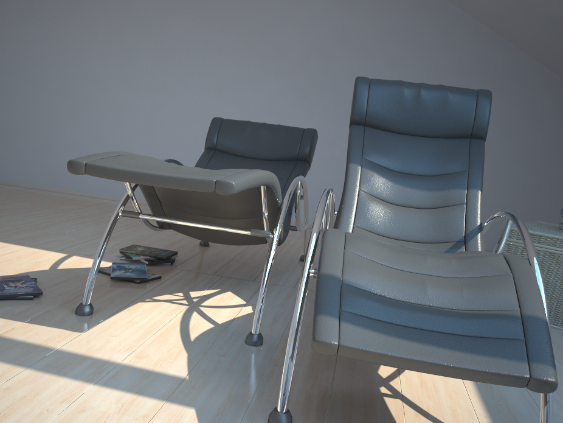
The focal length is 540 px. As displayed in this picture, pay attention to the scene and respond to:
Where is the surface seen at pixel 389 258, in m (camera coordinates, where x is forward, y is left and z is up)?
(1.79, -0.36, -0.16)

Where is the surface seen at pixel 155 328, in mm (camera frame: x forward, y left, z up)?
(2290, 531, -494)

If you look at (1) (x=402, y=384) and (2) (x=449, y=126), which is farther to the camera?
(2) (x=449, y=126)

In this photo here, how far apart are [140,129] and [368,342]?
471 centimetres

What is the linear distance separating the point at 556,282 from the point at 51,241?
3121mm

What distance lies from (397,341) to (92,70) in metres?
5.15

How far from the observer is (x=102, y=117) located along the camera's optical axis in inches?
225

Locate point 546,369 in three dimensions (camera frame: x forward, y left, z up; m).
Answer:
(1.35, -0.67, -0.40)

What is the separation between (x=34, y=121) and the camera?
19.1 ft

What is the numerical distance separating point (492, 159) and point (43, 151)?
15.2 ft

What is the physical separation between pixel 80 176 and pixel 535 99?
4.64 m

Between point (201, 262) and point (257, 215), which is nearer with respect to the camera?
point (257, 215)

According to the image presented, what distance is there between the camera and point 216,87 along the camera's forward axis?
547 cm

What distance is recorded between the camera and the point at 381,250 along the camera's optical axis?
1824 mm

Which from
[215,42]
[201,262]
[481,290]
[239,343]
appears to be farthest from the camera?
[215,42]

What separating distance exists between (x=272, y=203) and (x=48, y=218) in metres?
2.59

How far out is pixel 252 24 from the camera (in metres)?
5.34

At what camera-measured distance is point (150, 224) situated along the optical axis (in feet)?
9.08

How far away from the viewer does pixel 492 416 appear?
1.85 m

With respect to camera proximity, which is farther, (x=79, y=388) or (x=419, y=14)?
(x=419, y=14)

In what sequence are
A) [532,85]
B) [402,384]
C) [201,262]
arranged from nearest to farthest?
[402,384] < [201,262] < [532,85]

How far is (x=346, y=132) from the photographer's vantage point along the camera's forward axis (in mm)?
5303

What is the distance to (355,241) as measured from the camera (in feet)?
6.06
